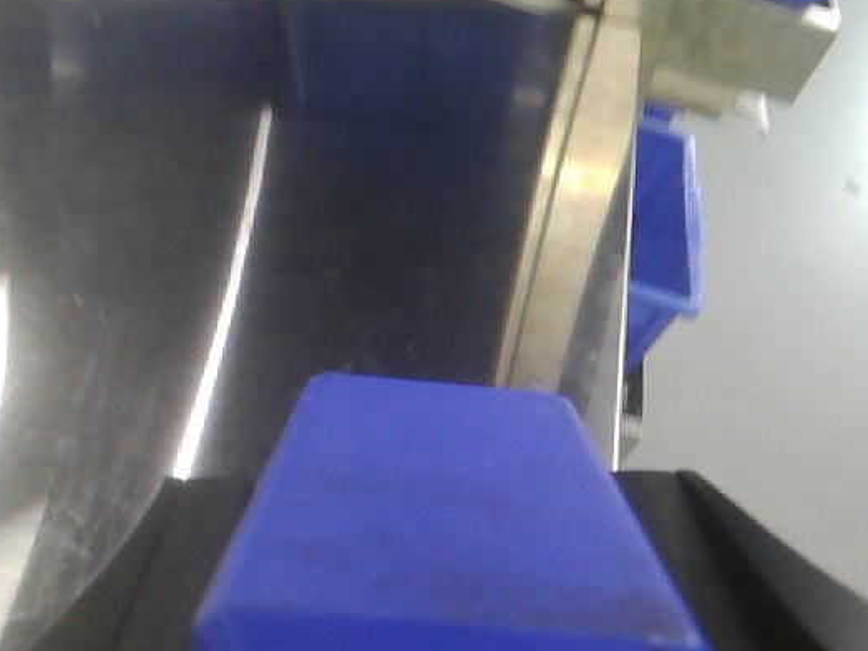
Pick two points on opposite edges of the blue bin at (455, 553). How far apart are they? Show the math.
Real size: about 3.9 cm
Opposite edges: (226, 553), (654, 553)
Apparent size = 654 - 226 = 428 px
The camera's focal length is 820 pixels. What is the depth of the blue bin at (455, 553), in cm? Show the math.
Distance = focal length * real size / apparent size = 820 * 3.9 / 428 = 7.5 cm
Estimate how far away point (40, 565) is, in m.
0.293
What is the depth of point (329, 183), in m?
0.441
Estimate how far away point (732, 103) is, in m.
0.668
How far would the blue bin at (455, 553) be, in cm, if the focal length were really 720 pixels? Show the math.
Distance = focal length * real size / apparent size = 720 * 3.9 / 428 = 6.6 cm
